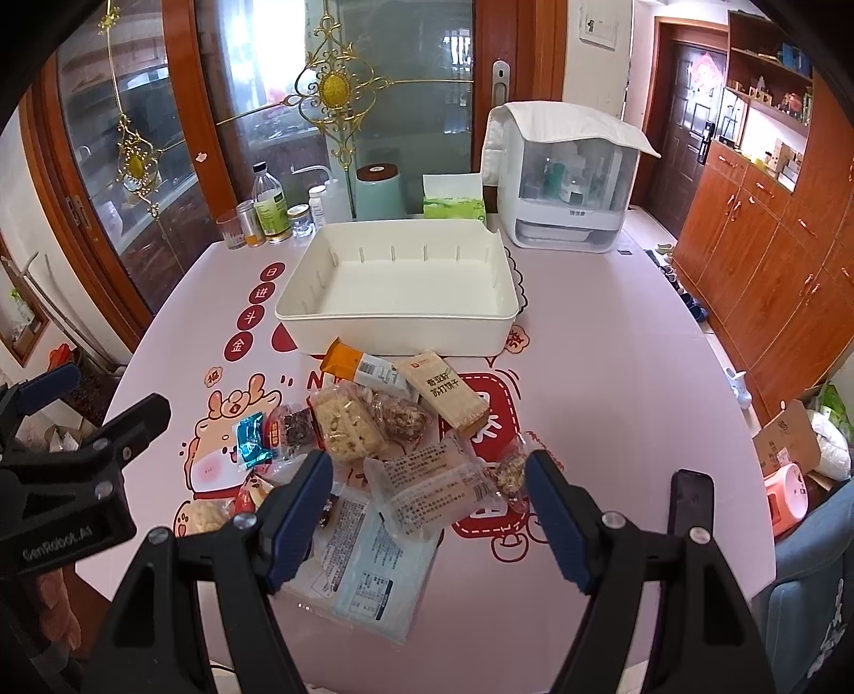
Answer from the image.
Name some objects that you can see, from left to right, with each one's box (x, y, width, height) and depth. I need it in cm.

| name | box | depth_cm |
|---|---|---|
| clear plastic snack package | [183, 499, 50, 36] | 27.8 |
| small blue snack packet | [235, 413, 38, 57] | 34.0 |
| green label bottle | [252, 162, 39, 81] | 59.2 |
| clear plastic snack package | [263, 403, 55, 58] | 36.3 |
| white storage box | [275, 219, 244, 137] | 53.5 |
| white blue plastic packet | [283, 487, 156, 157] | 24.8 |
| clear plastic snack package | [309, 382, 76, 82] | 34.8 |
| orange snack package | [320, 338, 98, 63] | 39.2 |
| teal canister | [355, 163, 52, 58] | 59.2 |
| clear plastic snack package | [359, 387, 75, 62] | 35.8 |
| clear plastic snack package | [364, 432, 139, 109] | 28.4 |
| beige cracker package | [394, 352, 95, 86] | 38.8 |
| green tissue box | [424, 198, 62, 26] | 60.1 |
| white storage box | [481, 102, 177, 151] | 48.3 |
| clear plastic snack package | [491, 431, 51, 81] | 31.4 |

